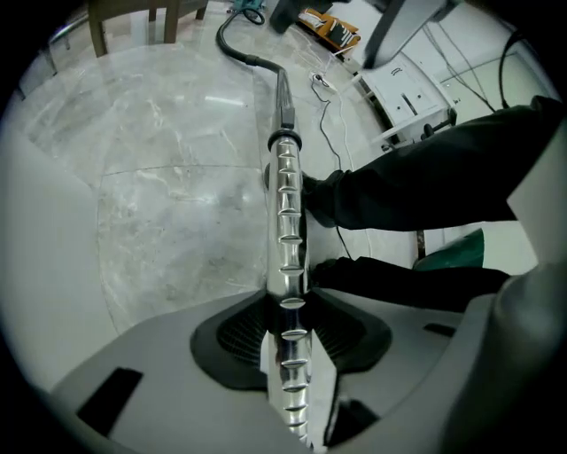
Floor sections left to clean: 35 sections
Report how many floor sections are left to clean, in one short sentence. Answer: There are 35 sections left to clean.
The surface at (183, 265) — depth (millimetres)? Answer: 222mm
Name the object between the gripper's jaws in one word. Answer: Wand
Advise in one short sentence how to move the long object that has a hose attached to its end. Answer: Keep a firm grip and move it slowly so the hose doesn't pull or snag.
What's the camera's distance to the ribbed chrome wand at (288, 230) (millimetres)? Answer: 102mm
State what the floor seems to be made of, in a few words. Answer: Polished stone or tile
